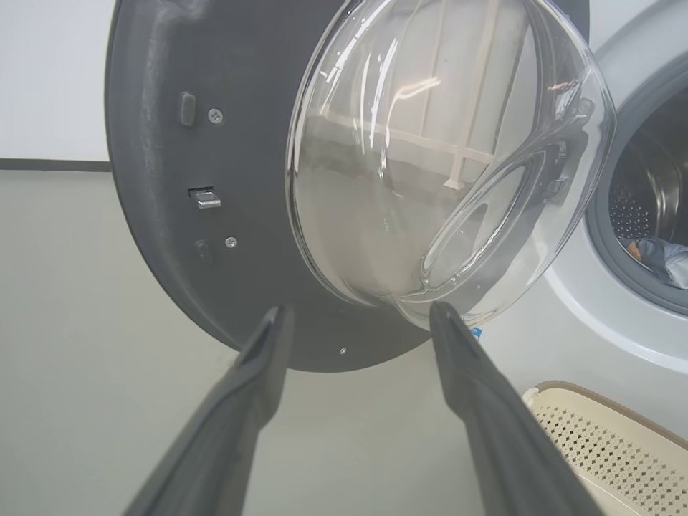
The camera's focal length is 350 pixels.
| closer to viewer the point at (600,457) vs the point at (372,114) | point at (372,114) |
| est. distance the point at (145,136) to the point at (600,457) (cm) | 73.5 |
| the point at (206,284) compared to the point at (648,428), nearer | point at (206,284) |
